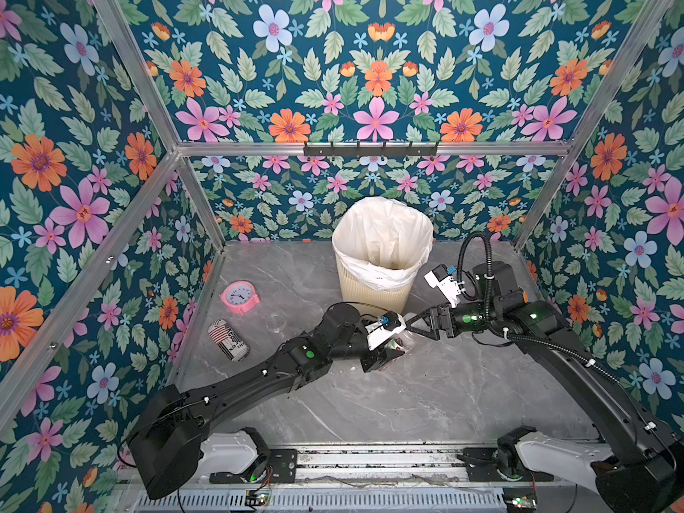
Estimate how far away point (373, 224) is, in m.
0.97
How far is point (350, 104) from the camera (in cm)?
86.1
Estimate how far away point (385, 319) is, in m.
0.62
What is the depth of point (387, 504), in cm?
70.4
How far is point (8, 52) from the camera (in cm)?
51.7
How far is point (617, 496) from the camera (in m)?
0.43
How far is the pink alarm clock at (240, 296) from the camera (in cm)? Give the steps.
Opposite edges: (226, 306), (253, 286)
Actual size ≈ 10.4 cm
Apparent size = √((253 - 226)² + (306 - 286)²) = 34 px
Focal length ≈ 310 px
Depth = focal length · actual size / apparent size = 310 · 10.4 / 34 = 94.8 cm
